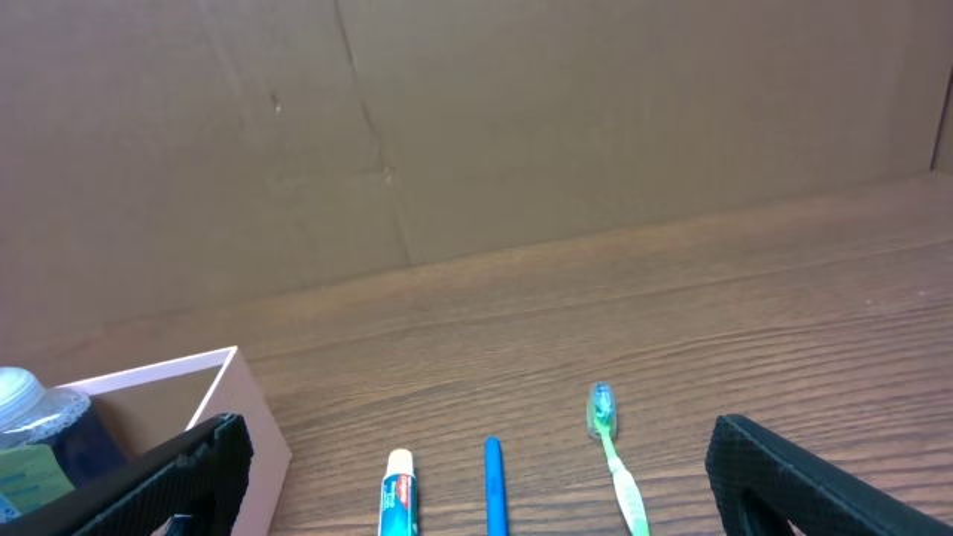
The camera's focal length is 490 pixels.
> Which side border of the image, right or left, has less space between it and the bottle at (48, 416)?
left
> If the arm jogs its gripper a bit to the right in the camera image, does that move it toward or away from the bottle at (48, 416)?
away from
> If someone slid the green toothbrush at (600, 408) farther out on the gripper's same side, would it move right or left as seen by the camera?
right
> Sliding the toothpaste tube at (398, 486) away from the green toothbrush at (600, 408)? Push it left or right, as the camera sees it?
left
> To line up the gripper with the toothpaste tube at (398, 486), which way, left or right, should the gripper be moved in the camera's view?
left
